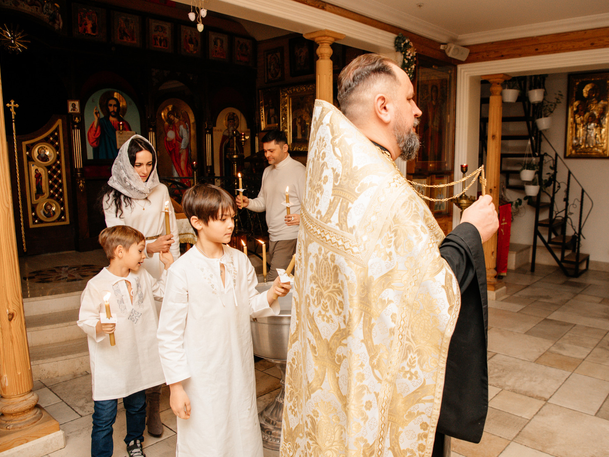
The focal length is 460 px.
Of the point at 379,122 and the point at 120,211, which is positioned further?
the point at 120,211

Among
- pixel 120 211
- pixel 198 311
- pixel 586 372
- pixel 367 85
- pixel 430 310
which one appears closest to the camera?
pixel 430 310

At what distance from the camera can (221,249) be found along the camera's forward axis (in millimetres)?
2190

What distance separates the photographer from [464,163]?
6168 mm

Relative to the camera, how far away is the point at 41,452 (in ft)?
9.35

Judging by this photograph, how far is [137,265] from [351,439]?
1.81 m

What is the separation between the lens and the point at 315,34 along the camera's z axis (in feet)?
14.8

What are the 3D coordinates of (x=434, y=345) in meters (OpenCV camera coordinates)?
(0.34, 0.31, 1.20)

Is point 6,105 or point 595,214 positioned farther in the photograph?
point 595,214

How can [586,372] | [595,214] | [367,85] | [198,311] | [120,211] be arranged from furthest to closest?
[595,214] → [586,372] → [120,211] → [198,311] → [367,85]

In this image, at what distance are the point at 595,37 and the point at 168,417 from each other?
19.2 feet

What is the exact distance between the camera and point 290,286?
219 cm

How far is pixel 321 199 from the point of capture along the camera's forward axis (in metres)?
1.31

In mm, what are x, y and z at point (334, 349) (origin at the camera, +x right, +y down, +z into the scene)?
(84, 336, 1285)

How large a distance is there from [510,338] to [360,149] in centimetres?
435

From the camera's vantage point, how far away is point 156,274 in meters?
3.20

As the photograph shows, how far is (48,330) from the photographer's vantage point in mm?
4203

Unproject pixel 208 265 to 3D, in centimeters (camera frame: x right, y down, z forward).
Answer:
(-43, 17, 210)

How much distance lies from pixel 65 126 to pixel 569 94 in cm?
843

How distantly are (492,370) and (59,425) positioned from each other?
3423 millimetres

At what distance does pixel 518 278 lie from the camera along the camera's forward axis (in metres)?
7.50

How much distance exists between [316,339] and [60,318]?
383cm
